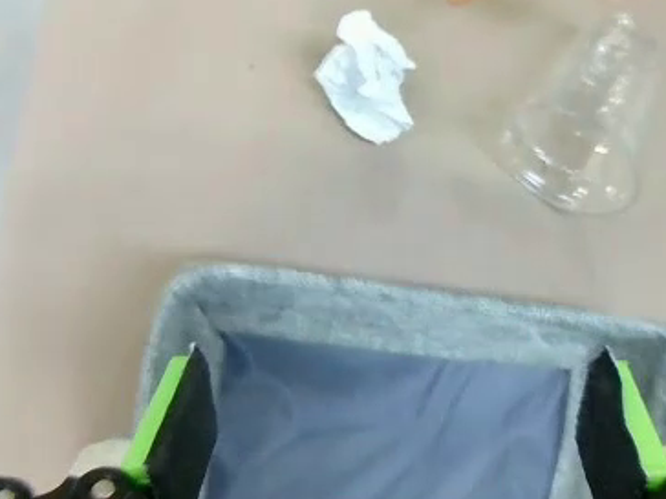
For this image, is point <343, 165> less than 40 inches away from the camera? Return JSON.
Answer:
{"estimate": true}
Could you check if point <619, 260> is closer to the camera than 10 inches? Return JSON.
Answer:
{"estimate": false}
distance camera point <97, 31>
Answer in inches. Return JSON.
Answer:
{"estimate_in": 14.3}
does the camera sit more than 21 inches from point <138, 337>
Return JSON.
Answer:
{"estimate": false}
Would point <632, 273> be farther from the viewpoint than point <251, 309>? Return JSON.
Answer:
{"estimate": true}
Is point <258, 289> in excess of 20 inches from the lens? Return JSON.
Answer:
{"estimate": false}
how far point <251, 309> from point <619, 260>
Answer in inches. Return JSON.
Answer:
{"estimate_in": 9.5}
How much is the distance from point <138, 337> to point <343, 165>? Answer in inches. Return JSON.
Answer:
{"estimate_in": 6.0}
